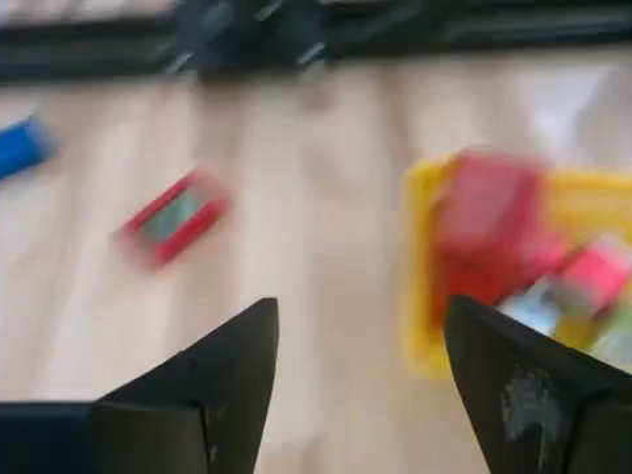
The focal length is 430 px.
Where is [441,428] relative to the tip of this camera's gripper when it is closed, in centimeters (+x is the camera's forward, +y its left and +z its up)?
(10.7, -5.2, -7.9)

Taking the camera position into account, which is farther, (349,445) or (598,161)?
(598,161)

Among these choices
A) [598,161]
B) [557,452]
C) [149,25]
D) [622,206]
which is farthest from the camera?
[149,25]

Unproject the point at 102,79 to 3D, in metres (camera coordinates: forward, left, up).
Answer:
(0.382, 0.190, 0.140)

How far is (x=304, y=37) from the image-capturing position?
0.356 meters

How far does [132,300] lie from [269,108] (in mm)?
185

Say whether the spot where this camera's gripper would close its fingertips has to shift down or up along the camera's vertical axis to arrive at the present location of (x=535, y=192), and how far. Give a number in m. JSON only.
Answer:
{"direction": "up", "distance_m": 0.041}

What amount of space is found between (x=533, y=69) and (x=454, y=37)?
0.074 metres

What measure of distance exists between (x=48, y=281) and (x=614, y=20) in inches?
19.56

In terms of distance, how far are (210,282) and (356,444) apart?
5.06 inches

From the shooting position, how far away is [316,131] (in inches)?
13.26

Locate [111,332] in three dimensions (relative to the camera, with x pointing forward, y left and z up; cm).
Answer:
(25.5, 12.2, -5.7)

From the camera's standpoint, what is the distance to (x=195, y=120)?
0.350m

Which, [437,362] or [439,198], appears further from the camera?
[439,198]

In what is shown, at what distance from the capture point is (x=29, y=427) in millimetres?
35

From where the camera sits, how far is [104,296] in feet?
0.879

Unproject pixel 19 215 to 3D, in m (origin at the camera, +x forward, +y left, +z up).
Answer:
(0.307, 0.212, 0.015)

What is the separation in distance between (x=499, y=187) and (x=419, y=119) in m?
0.154

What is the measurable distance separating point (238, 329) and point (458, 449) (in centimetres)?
17.7

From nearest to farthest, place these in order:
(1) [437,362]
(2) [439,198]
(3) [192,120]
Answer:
(1) [437,362], (2) [439,198], (3) [192,120]

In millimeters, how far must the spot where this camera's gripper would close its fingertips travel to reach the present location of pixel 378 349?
140

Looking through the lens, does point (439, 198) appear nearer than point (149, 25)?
Yes

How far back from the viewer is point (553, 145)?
315mm

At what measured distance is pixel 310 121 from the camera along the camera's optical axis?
34.3 centimetres

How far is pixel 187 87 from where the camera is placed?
0.372 meters

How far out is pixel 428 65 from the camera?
14.66 inches

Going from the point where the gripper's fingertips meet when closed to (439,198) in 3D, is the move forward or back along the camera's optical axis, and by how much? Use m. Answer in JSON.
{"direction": "forward", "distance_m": 0.103}
